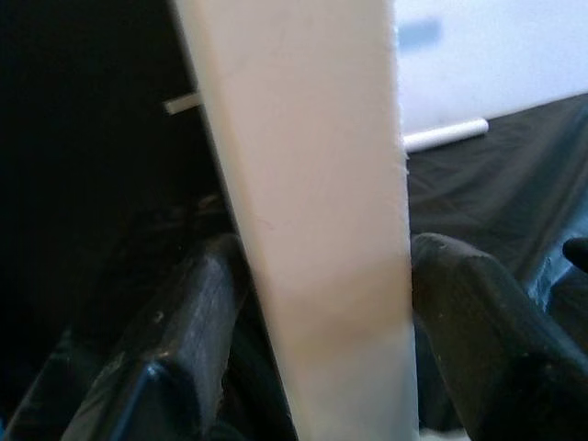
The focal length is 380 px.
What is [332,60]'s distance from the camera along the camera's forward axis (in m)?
0.067

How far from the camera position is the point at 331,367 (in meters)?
0.091

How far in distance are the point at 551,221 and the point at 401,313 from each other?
1.055 ft

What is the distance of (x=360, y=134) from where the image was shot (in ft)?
0.238

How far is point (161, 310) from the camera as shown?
65 millimetres

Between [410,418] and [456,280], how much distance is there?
51mm

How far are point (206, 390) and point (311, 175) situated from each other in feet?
0.146

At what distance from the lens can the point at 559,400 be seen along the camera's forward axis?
0.054 m

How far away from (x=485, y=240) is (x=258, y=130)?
12.82 inches

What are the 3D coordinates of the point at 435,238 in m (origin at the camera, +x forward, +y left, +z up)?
(0.084, -0.031, -0.004)

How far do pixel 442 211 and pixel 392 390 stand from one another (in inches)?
13.72

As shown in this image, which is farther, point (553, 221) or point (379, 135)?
point (553, 221)

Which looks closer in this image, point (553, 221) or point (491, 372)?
point (491, 372)

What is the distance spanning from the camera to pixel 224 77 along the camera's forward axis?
0.219 feet

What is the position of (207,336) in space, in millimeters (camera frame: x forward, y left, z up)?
(67, 17, -21)

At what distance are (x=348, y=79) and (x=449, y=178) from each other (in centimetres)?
45.9

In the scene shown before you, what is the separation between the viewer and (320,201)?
0.076m

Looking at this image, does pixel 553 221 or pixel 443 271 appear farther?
pixel 553 221

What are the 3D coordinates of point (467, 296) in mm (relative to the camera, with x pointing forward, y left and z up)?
(68, -31, -14)

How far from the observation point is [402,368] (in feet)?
0.309

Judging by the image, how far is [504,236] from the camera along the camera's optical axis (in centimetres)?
33.6
